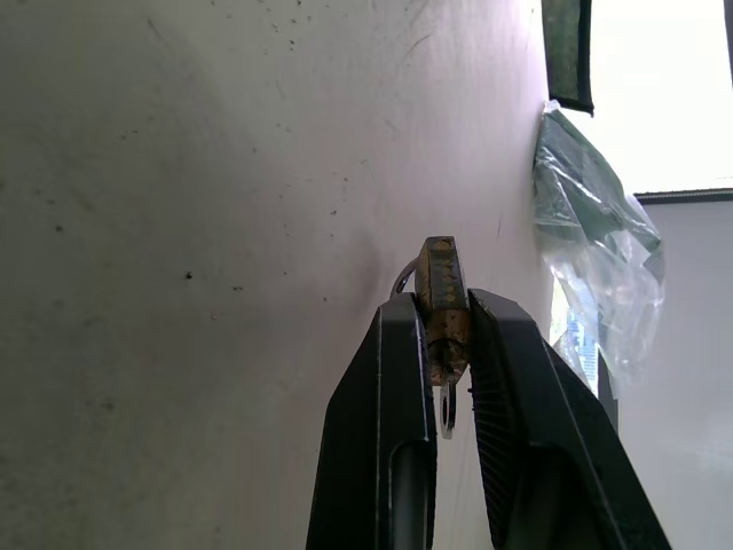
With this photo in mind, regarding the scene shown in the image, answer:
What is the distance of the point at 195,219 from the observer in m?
0.07

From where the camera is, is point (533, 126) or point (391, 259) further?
point (533, 126)

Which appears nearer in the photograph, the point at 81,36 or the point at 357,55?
the point at 81,36

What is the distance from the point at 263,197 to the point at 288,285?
0.02 meters

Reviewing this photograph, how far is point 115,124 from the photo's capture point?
0.06 metres

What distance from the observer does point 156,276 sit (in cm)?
6.8

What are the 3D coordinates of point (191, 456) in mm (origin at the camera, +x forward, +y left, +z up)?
(74, 28, -30)

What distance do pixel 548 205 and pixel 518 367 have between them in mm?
383

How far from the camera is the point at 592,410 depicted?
64 millimetres

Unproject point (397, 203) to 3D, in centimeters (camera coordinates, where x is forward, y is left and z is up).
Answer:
(14.6, -1.2, 2.3)

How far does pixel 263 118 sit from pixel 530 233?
377mm

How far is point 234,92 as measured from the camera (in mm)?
81

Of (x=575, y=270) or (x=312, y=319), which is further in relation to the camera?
(x=575, y=270)

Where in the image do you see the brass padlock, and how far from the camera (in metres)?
(442,306), 0.089 metres

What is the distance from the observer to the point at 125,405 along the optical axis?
6.4cm

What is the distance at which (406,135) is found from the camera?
0.497 ft

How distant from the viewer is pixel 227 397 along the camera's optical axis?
80mm

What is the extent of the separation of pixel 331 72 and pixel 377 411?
83mm
